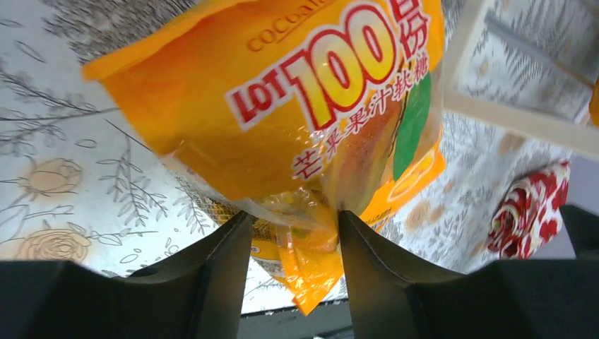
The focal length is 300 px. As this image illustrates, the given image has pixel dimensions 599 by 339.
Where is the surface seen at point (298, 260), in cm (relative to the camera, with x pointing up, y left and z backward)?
(-4.3, 0.1, -15.0)

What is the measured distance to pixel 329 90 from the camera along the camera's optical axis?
0.108 m

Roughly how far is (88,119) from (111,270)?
8.5 cm

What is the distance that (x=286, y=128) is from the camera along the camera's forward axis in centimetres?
10.6

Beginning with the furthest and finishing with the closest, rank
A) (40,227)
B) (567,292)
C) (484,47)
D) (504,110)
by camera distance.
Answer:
(484,47), (504,110), (40,227), (567,292)

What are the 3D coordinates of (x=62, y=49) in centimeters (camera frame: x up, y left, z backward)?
(4.7, 9.1, -11.4)

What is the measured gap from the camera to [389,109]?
130mm

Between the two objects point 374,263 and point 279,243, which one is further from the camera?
point 279,243

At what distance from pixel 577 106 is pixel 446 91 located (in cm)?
43.0

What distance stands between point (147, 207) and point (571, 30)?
0.473 meters

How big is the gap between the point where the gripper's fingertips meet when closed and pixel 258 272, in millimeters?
106

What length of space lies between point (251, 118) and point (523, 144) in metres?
0.462

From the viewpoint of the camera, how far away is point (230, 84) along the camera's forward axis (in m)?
0.096

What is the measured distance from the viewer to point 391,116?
0.133 metres

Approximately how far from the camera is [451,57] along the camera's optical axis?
20.9 centimetres

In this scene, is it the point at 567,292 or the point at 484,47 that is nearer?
the point at 567,292

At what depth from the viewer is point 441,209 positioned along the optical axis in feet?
1.197

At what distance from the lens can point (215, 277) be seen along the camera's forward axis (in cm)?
7.9

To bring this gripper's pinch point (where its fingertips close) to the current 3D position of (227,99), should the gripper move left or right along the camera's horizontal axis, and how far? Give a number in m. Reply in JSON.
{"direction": "left", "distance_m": 0.021}

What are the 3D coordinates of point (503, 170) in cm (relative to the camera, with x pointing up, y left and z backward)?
(0.3, -28.6, -42.4)

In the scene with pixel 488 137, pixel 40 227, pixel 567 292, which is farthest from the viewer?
pixel 488 137

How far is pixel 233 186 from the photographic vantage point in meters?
0.112

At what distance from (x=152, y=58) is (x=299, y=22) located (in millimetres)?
48

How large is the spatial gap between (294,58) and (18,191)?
128mm

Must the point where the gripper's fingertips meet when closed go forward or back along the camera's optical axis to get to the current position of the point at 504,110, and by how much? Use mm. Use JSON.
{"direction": "forward", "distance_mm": 34}

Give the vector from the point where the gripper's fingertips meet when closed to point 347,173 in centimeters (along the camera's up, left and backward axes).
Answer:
(1.9, -2.2, 1.7)

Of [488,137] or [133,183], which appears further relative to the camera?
[488,137]
